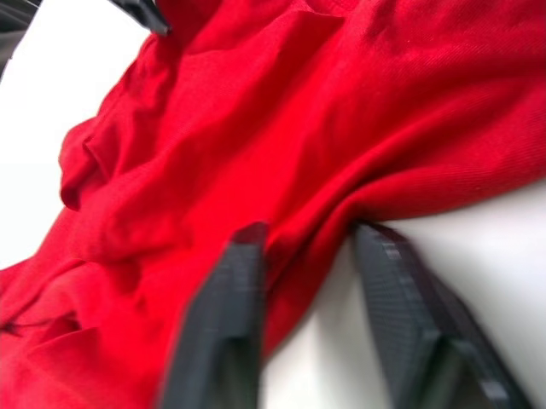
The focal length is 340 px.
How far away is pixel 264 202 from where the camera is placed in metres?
0.112

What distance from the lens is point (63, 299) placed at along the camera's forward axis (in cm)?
15.3

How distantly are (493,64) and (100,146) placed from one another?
158 millimetres

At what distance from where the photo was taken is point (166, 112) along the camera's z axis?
0.507 feet

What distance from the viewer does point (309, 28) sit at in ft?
0.385

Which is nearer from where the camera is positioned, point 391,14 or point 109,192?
point 391,14

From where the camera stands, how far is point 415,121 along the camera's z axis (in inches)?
3.44

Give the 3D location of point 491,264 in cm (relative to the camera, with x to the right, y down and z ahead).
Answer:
(5.1, 1.4, 7.8)

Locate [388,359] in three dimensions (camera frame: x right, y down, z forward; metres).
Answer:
(0.025, 0.034, 0.072)

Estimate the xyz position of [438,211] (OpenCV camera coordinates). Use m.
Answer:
(0.042, 0.002, 0.086)

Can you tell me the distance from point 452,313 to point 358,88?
0.205 ft

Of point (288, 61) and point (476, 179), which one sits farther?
point (288, 61)

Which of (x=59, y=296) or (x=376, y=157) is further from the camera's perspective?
(x=59, y=296)

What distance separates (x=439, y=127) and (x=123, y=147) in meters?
0.131

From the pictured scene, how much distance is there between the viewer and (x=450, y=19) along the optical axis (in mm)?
89

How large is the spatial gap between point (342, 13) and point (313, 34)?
0.047 feet

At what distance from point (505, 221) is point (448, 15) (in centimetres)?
5.6

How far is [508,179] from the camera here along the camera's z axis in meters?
0.077

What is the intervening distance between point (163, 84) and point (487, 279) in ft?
0.495

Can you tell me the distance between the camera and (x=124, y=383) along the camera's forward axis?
0.386ft

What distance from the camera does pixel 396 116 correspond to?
89mm
